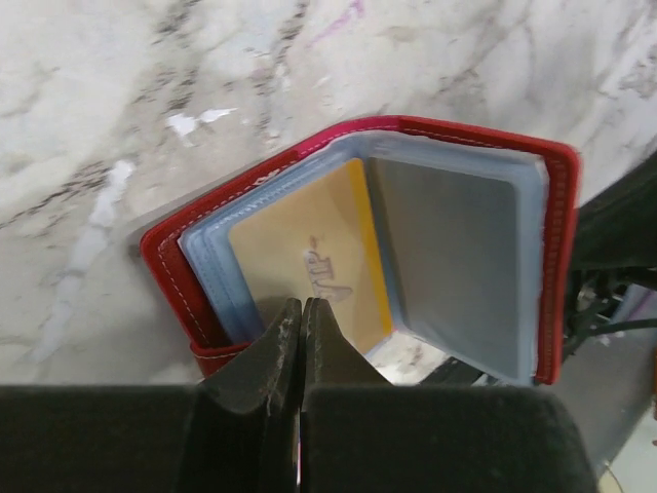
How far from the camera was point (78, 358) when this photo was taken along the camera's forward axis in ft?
0.413

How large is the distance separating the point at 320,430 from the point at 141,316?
0.383ft

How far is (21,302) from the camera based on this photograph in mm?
112

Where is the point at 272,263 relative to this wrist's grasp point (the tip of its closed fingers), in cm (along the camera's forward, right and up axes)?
(-0.5, -1.1, 1.5)

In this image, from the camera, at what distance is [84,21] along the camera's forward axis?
0.101m

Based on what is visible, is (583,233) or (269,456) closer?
(269,456)

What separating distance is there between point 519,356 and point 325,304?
73mm

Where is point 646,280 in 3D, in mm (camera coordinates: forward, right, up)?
(375, 272, -29)

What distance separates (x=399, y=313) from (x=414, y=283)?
0.89 inches

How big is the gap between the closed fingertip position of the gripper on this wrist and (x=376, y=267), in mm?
39

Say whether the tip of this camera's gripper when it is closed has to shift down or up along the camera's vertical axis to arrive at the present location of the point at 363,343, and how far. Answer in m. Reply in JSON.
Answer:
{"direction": "down", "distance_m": 0.020}

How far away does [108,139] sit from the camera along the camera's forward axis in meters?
0.112

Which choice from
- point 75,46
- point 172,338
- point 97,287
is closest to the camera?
point 75,46

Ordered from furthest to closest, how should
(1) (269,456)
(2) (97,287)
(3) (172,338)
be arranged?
(3) (172,338), (2) (97,287), (1) (269,456)

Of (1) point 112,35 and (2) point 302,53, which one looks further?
(2) point 302,53

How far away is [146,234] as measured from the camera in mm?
123

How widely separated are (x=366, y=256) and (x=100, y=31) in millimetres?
110

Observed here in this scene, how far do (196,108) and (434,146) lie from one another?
72 millimetres

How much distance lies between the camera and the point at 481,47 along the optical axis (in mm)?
191

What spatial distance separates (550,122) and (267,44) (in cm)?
18.6

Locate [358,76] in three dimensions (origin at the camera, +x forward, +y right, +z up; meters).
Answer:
(0.155, 0.011, 0.059)

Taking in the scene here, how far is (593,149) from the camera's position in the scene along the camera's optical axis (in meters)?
0.298

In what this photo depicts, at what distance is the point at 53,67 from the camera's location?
10.1 centimetres

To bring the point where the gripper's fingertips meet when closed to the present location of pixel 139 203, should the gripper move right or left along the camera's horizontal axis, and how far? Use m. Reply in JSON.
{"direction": "left", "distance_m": 0.046}

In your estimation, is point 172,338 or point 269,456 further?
point 172,338

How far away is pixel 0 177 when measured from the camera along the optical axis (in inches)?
3.98

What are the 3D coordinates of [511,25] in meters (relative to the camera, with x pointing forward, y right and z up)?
(0.199, 0.082, 0.099)
